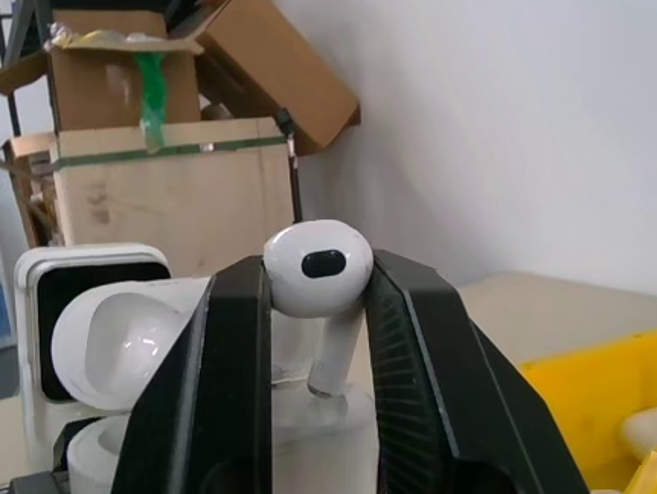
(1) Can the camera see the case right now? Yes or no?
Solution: yes
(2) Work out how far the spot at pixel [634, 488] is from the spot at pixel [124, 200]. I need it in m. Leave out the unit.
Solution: 0.901
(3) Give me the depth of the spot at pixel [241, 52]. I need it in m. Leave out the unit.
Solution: 1.058
